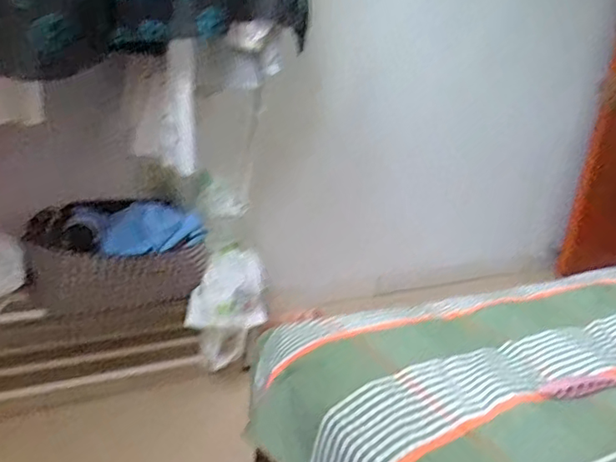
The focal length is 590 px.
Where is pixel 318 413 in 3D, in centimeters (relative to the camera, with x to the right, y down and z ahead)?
(1.5, 26.8, 86.2)

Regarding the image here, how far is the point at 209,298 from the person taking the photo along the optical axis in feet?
5.17

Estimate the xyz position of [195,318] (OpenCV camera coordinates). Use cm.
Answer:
(-30.1, 23.4, 157.0)

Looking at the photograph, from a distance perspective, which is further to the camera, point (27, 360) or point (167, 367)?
point (167, 367)

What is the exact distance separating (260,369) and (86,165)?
82.0 centimetres

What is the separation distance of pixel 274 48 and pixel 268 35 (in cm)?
4.0

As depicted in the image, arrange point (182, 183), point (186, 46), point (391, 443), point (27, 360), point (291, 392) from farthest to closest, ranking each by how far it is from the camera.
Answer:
1. point (182, 183)
2. point (27, 360)
3. point (186, 46)
4. point (291, 392)
5. point (391, 443)

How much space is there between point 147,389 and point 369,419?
0.97 metres

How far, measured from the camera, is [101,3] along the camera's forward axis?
1067mm

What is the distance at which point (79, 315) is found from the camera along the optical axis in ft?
4.78

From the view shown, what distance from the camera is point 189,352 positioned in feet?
5.30

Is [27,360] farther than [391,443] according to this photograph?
Yes

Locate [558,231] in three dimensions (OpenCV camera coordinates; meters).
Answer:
(0.989, 0.002, 2.311)

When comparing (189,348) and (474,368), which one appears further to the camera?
(189,348)

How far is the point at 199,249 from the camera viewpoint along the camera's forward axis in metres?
1.53

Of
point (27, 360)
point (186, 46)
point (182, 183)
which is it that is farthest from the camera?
point (182, 183)

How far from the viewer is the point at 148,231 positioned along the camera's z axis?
4.726ft

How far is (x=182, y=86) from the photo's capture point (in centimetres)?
125.1

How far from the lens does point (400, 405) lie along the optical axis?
794mm

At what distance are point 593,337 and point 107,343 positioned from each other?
3.757 feet

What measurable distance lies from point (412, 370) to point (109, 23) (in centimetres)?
82.7

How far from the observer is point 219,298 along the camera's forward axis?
62.43 inches

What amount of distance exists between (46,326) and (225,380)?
505 mm
